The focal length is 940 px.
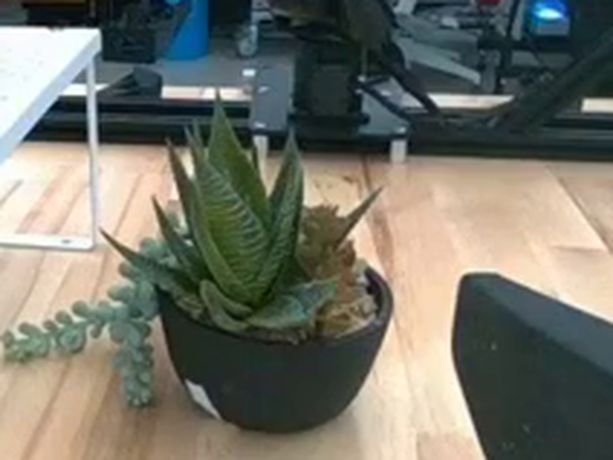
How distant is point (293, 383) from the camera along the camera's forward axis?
40.0 cm

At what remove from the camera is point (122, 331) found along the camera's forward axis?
1.495ft

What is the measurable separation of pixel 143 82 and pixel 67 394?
514 mm

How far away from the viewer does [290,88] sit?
2.630ft

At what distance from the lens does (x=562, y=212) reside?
2.290 feet

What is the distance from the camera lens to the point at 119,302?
471mm

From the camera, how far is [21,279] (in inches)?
21.32

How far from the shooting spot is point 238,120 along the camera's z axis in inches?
32.05

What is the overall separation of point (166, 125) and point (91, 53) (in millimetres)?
293

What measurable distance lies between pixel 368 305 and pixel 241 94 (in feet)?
1.611

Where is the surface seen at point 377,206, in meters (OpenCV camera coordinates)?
(0.046, -0.017, 0.687)

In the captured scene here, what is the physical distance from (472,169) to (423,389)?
1.080ft

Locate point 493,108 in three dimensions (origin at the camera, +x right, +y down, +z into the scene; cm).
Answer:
(15.4, -10.6, 84.7)

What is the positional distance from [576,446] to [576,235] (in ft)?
1.930

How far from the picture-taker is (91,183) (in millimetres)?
690

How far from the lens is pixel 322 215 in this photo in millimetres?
396

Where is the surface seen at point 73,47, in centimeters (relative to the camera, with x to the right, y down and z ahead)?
(-12.8, -10.0, 49.8)
